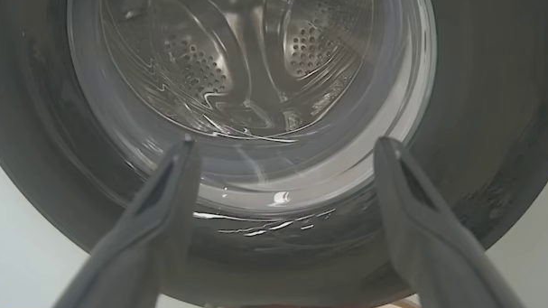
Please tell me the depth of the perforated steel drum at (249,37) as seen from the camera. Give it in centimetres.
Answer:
Maybe 41.3 cm.
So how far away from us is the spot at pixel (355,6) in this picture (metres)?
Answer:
0.383 m.
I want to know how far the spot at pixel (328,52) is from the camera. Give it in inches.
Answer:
The camera is 16.5 in from the spot at pixel (328,52).
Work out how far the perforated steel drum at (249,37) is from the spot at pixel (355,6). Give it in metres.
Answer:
About 0.104 m, straight-line.
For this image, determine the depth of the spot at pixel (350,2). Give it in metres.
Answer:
0.381 m from the camera.
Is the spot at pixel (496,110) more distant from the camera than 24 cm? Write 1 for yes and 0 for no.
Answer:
1
